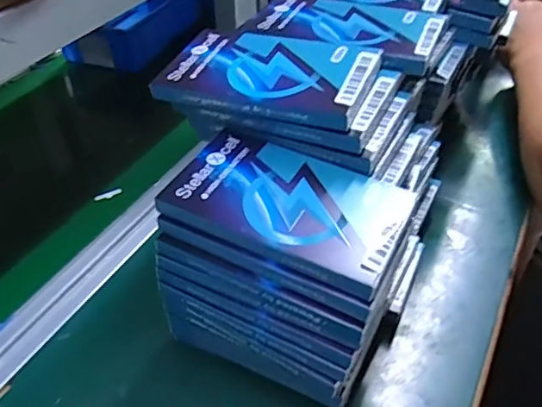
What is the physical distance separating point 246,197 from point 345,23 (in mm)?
168

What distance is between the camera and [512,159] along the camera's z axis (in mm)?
561

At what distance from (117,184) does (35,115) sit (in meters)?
0.335

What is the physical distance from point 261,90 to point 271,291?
0.404ft

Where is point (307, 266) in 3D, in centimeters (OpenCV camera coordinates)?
(1.9, 3.3, 28.2)

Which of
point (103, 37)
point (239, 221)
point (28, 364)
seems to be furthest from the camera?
point (103, 37)

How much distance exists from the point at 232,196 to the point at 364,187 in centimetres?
7.9

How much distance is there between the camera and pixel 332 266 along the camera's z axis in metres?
0.277

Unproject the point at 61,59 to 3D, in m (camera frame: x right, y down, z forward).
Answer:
(-0.289, -0.199, 0.741)

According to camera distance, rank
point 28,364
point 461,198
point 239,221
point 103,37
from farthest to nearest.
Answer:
point 103,37
point 461,198
point 28,364
point 239,221

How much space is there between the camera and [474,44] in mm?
481

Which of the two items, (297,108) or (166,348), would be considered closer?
(297,108)

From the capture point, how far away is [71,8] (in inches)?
15.62

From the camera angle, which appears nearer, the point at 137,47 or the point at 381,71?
the point at 381,71

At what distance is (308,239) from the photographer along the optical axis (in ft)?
0.936

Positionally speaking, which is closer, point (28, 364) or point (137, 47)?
point (28, 364)

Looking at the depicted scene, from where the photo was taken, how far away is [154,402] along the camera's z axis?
0.375 meters

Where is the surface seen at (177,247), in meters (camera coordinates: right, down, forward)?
(-0.055, 0.026, 0.319)

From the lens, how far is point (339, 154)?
324 mm

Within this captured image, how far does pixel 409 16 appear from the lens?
39.8cm

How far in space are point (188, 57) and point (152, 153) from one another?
0.686ft

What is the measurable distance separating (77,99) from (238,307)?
60.0 centimetres

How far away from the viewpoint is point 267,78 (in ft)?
1.106
